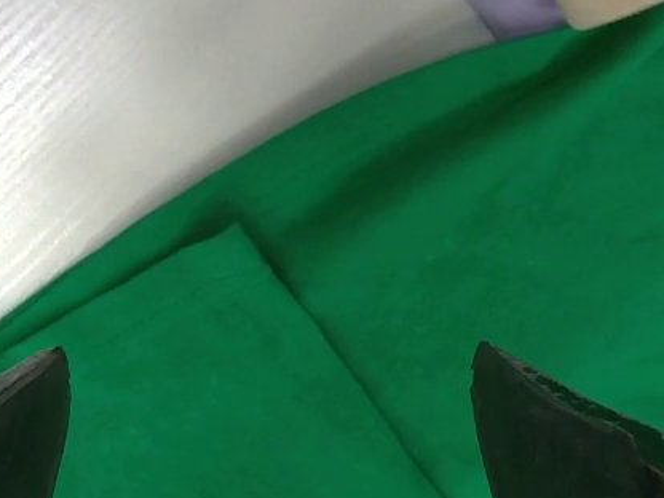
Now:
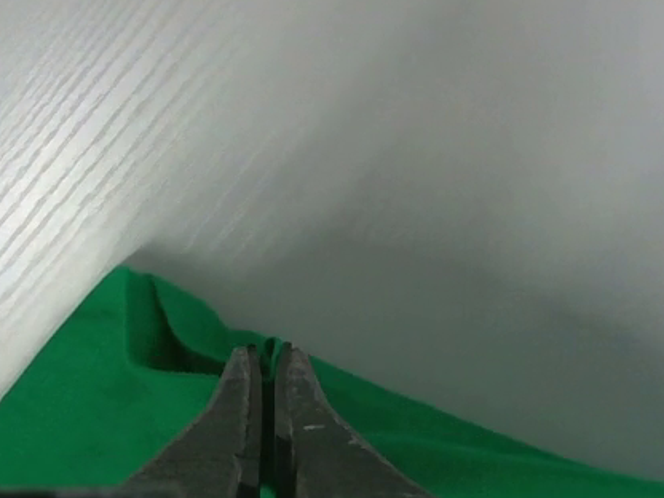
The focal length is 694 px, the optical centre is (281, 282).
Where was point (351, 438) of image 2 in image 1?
on the gripper
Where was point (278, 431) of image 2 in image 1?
on the gripper
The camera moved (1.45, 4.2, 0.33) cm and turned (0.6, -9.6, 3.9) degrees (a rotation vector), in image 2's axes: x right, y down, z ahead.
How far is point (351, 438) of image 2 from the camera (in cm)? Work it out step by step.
Match in image 1: it moves with the camera, so can't triangulate
Estimated depth ~ 9.6 cm
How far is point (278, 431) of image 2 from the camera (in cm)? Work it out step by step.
Match in image 1: it moves with the camera, so can't triangulate
Estimated depth ~ 9.9 cm
